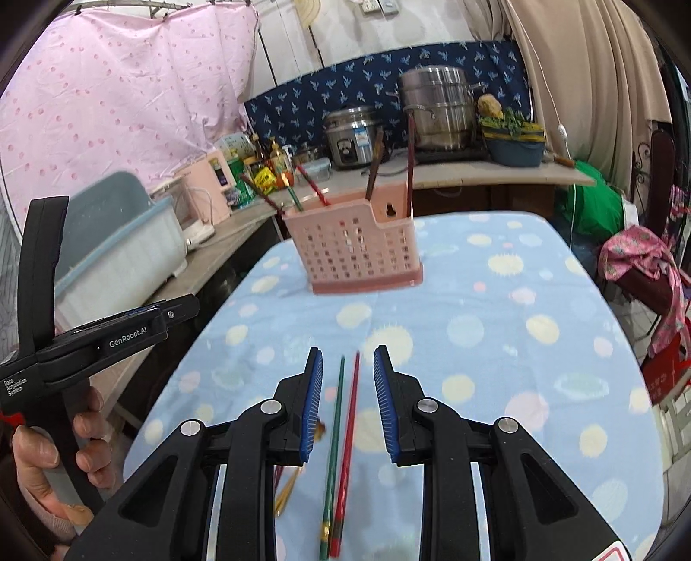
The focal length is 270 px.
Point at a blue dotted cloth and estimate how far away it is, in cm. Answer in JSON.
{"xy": [507, 328], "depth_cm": 28.2}
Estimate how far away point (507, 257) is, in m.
0.389
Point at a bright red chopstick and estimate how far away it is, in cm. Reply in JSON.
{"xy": [339, 515], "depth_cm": 17.2}
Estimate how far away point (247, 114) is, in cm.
117.3
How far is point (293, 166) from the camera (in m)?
1.201
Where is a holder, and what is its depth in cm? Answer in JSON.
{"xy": [356, 244], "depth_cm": 37.5}
